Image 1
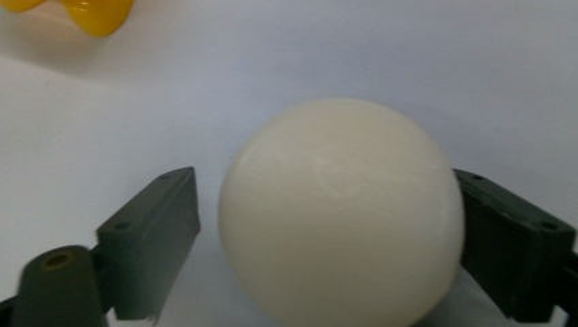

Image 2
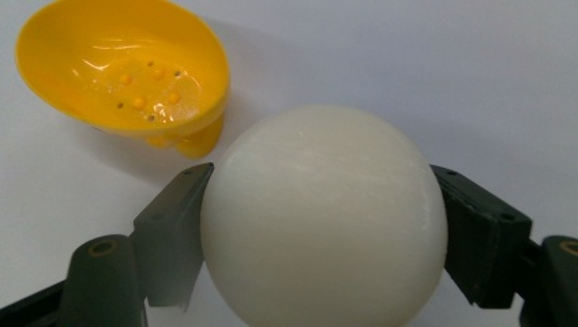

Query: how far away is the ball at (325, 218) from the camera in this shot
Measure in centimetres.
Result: 7.1
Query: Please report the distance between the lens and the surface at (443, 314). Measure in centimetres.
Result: 14.4
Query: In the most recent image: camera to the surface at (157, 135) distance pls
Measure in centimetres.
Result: 14.4
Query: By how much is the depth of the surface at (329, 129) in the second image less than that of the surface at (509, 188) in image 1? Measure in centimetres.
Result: 2.6
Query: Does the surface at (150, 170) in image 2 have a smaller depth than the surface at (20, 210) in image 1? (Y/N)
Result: N
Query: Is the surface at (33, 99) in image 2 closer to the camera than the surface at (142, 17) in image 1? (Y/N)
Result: N
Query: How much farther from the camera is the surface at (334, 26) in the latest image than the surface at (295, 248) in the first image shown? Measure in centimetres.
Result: 12.9
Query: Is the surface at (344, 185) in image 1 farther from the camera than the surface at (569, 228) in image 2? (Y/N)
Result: N
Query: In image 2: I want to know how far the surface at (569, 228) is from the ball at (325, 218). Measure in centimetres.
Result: 15.4
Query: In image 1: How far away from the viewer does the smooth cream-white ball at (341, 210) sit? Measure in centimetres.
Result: 6.4
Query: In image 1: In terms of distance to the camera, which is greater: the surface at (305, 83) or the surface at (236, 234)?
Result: surface at (305, 83)
